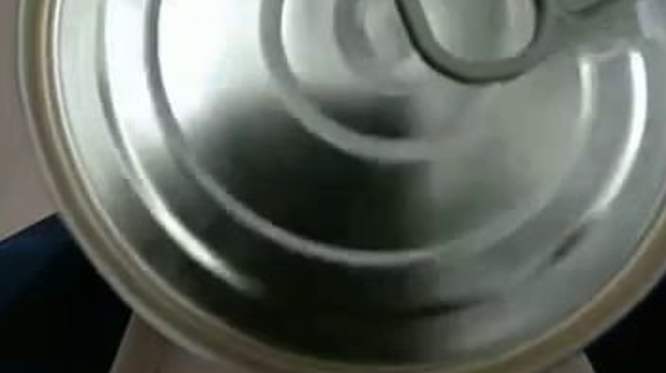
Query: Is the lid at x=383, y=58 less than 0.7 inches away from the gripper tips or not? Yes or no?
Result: no
